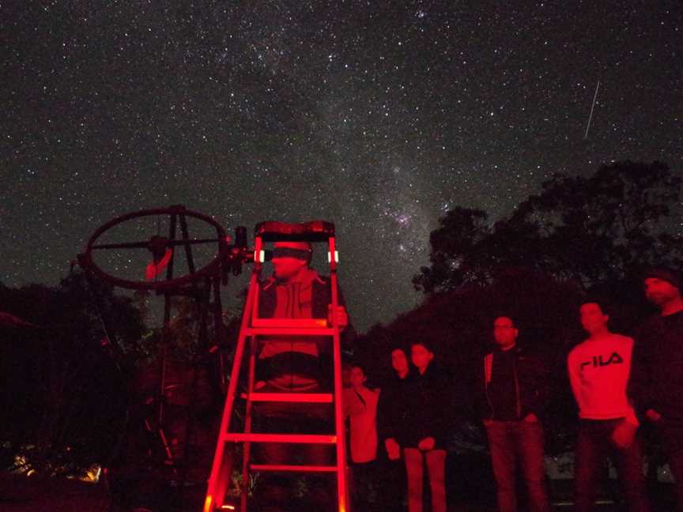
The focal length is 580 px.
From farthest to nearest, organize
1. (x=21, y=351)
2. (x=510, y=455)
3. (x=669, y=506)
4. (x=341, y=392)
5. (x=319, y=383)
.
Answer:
(x=21, y=351) > (x=669, y=506) > (x=510, y=455) > (x=319, y=383) > (x=341, y=392)

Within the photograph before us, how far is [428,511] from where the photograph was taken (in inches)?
455

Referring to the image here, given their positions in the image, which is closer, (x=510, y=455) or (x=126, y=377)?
(x=126, y=377)

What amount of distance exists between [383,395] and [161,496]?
2648 millimetres

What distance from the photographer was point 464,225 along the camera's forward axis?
24.1 m

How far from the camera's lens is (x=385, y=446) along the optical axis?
225 inches

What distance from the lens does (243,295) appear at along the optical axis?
20.7m

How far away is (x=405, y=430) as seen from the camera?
17.7 feet

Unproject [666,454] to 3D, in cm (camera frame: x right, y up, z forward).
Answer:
(220, -135, 390)

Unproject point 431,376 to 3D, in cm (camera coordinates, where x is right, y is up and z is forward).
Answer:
(87, -118, 562)

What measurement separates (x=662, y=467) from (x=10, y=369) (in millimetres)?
19648

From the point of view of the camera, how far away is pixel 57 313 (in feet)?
71.5

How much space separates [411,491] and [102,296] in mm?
3307

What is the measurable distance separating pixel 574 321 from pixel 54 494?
12557 mm

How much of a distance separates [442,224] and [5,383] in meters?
18.1

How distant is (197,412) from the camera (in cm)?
393

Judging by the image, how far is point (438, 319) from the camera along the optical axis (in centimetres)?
1625

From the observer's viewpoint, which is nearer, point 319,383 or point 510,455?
point 319,383

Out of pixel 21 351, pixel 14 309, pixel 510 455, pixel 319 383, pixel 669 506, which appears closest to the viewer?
pixel 319 383

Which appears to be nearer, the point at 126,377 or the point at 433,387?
the point at 126,377

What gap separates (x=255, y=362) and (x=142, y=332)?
25.7 meters

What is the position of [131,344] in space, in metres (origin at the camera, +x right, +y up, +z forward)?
(-9.41, -3.95, 25.84)

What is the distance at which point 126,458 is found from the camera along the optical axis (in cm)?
355
